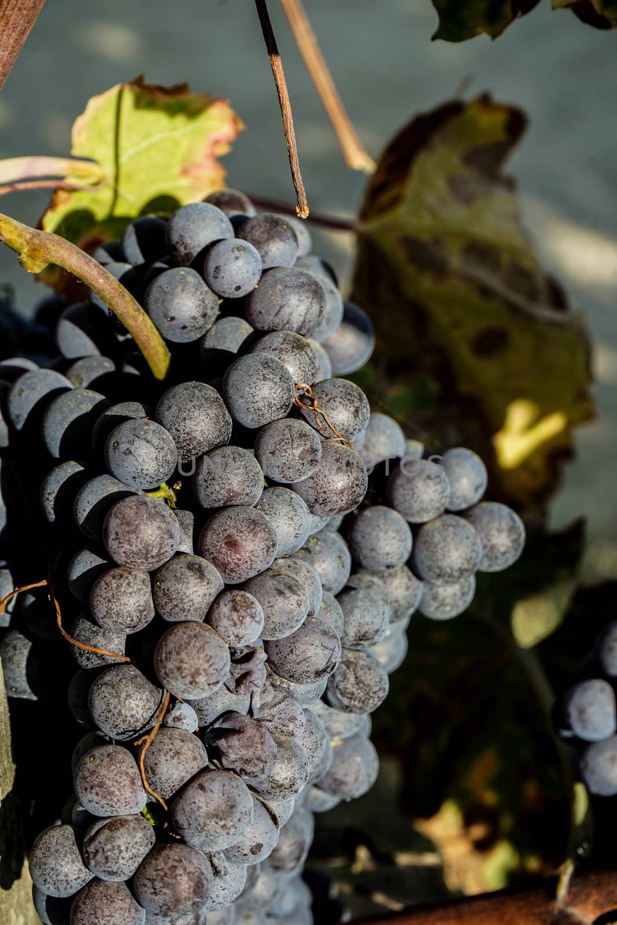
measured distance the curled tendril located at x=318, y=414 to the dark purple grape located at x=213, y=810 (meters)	0.08
